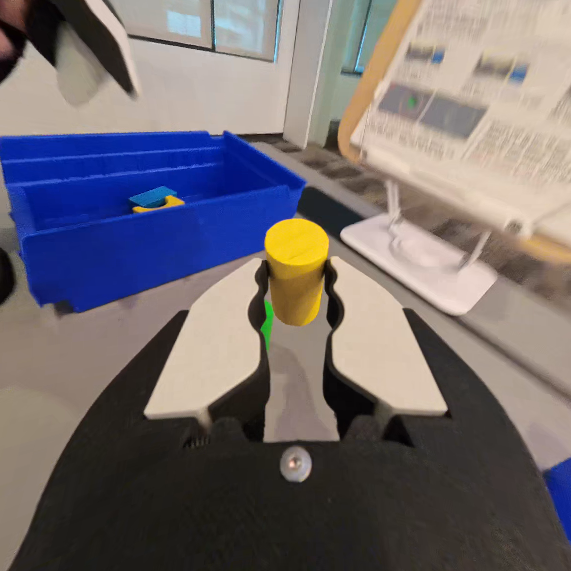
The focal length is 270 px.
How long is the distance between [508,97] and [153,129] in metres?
2.947

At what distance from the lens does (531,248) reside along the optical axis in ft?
0.833

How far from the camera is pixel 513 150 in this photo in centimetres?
25.4

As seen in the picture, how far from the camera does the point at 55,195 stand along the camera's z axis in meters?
0.362

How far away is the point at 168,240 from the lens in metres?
0.279

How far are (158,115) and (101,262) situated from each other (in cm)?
286.2

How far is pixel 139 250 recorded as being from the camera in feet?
0.880

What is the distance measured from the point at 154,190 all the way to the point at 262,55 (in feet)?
10.746

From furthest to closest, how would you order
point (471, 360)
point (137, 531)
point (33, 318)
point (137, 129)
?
point (137, 129) → point (471, 360) → point (33, 318) → point (137, 531)

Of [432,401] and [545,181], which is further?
[545,181]

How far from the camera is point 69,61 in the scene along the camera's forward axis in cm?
16.7

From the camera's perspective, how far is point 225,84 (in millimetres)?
2639

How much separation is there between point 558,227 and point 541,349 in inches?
6.81

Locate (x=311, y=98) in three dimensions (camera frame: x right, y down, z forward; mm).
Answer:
(291, -2081, 2901)

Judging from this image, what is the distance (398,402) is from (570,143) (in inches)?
12.83

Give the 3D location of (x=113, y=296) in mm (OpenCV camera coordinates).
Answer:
(-177, 10, 288)

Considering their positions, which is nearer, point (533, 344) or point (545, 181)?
point (545, 181)

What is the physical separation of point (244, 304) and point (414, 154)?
321 millimetres

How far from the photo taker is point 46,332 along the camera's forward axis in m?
0.262

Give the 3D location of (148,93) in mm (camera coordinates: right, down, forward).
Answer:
(-1172, -1655, 2315)

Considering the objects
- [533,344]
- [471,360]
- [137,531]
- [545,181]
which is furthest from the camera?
[533,344]

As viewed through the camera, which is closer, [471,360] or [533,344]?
[471,360]

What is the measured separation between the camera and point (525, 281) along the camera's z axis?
1746 millimetres
